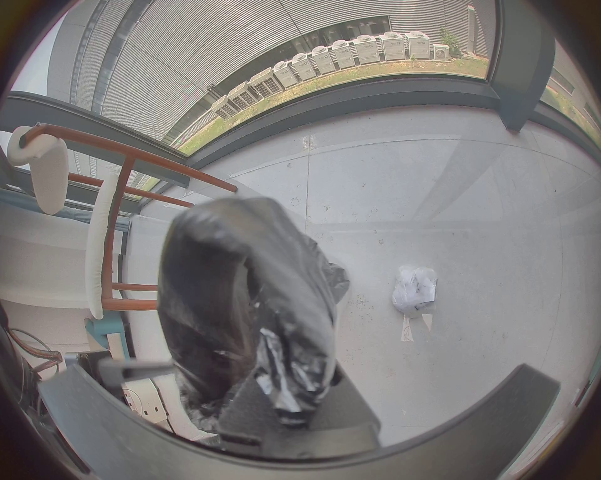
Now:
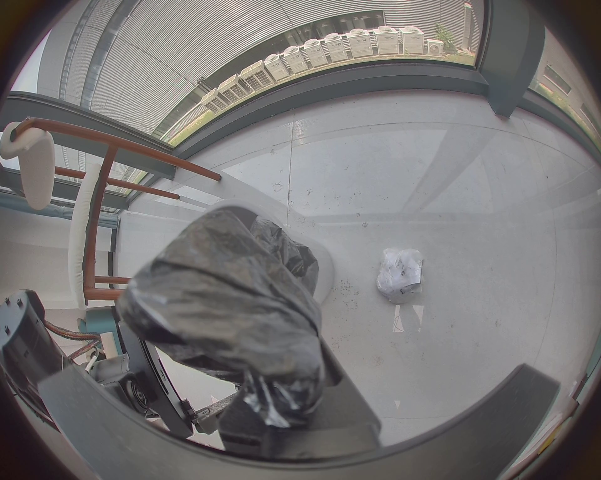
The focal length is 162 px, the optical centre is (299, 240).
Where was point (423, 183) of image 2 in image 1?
[437, 201]
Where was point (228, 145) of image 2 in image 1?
[243, 156]
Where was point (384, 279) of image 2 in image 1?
[399, 295]
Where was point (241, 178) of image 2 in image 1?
[258, 191]
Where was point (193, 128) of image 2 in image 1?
[208, 139]
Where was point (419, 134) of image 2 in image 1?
[434, 151]
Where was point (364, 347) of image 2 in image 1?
[378, 359]
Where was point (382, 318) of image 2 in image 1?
[395, 331]
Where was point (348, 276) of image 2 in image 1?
[364, 291]
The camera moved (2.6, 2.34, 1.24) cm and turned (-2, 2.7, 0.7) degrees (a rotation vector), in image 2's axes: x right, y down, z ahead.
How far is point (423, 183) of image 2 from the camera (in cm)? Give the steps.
Match in image 1: (437, 201)
Lens distortion: too large to triangulate
Depth by eye ~ 29.5 cm
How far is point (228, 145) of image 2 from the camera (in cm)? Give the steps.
Match in image 1: (243, 156)
Lens distortion: too large to triangulate
Depth by eye ~ 56.1 cm
